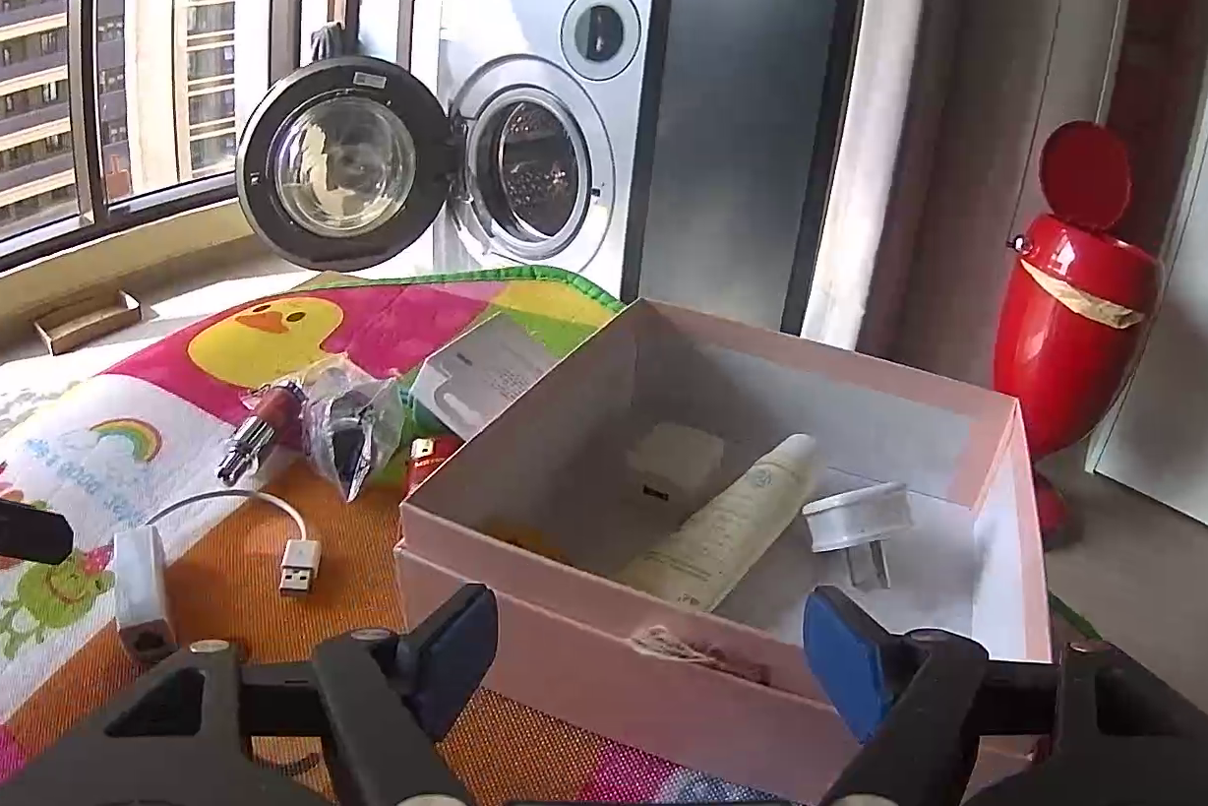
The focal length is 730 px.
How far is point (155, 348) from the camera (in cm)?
40.4
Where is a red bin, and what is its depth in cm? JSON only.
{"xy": [1075, 293], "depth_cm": 95.1}
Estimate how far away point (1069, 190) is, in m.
1.075
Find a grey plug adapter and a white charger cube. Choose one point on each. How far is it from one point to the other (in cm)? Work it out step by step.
Grey plug adapter: at (854, 525), depth ≈ 28.6 cm
White charger cube: at (672, 461), depth ≈ 32.9 cm
Gap in the image plane ≈ 7.6 cm
Depth gap = 32.9 - 28.6 = 4.3 cm
Straight-line distance = sqrt(gap in the image plane^2 + depth gap^2) = sqrt(7.6^2 + 4.3^2) = 8.7 cm
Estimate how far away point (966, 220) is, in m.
1.235
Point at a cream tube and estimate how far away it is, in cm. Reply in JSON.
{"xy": [726, 520], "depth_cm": 29.7}
